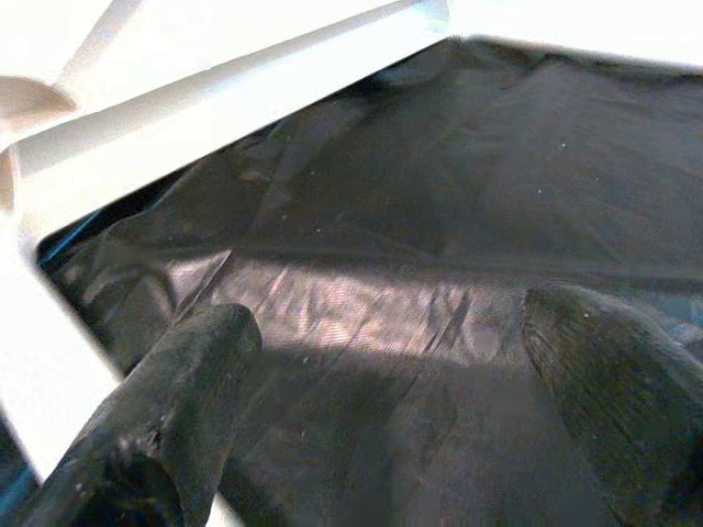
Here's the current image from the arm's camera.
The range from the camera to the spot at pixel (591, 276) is 0.195m.
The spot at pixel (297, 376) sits 0.165m from the camera.
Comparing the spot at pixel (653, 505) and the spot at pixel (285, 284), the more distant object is the spot at pixel (285, 284).
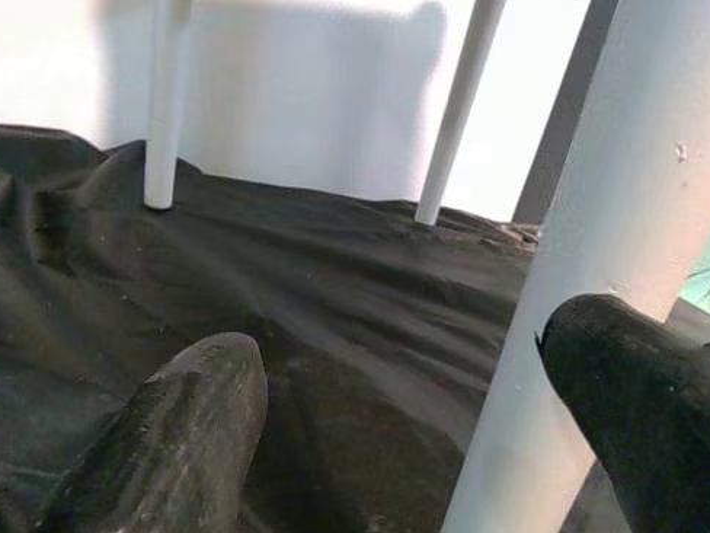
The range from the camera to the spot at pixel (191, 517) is 0.065m.
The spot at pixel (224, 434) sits 0.077m from the camera.
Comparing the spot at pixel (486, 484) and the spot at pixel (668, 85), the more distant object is the spot at pixel (486, 484).
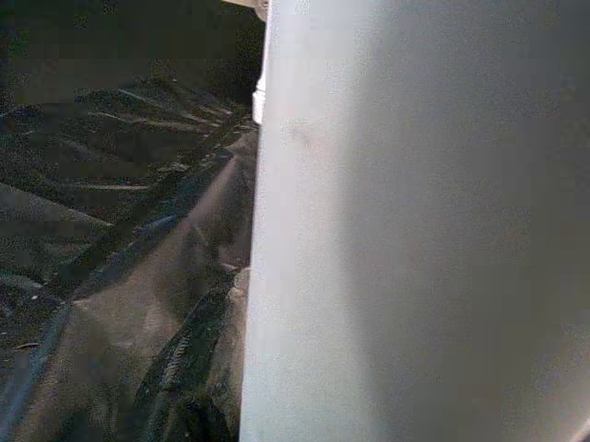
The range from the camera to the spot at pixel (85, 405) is 0.138m.
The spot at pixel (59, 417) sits 0.132m from the camera.
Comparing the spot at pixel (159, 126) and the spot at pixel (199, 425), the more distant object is the spot at pixel (159, 126).
